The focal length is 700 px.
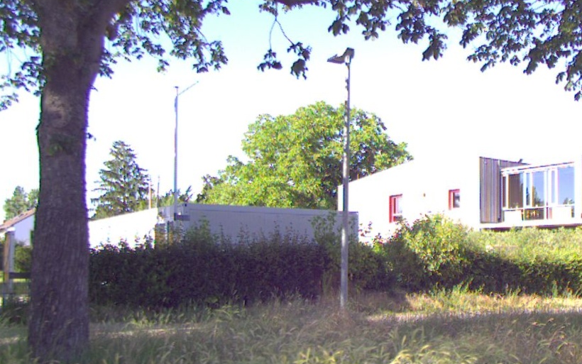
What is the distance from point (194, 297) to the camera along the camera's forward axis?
633 inches

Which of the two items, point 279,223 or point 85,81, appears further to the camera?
point 279,223

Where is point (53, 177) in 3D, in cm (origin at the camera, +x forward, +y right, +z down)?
(644, -208, -2)

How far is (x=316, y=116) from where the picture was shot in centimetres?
6240

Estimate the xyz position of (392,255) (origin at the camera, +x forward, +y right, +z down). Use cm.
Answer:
(1892, 279, 193)

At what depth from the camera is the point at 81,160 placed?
6.67 metres

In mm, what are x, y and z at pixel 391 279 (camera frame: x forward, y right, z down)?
(18613, 2725, 2548)

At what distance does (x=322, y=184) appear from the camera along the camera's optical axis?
2686 inches

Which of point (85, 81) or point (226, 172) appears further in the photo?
point (226, 172)

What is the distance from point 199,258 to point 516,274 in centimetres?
1008

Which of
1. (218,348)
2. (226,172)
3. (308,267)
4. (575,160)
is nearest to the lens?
(218,348)

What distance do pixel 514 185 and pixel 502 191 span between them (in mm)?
2086

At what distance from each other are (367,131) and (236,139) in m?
12.1

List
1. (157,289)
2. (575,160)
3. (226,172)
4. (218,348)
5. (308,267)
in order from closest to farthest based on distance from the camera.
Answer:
(218,348) < (157,289) < (308,267) < (575,160) < (226,172)

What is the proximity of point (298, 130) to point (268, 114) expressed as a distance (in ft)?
22.5

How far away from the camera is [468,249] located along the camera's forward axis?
19.9m

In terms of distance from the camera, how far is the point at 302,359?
5.18 meters

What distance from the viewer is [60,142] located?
21.3 feet

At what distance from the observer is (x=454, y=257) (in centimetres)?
1932

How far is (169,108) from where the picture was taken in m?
20.5

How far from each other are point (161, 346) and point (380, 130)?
5860 centimetres

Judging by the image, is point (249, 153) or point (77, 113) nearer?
point (77, 113)

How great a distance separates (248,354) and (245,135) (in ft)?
201
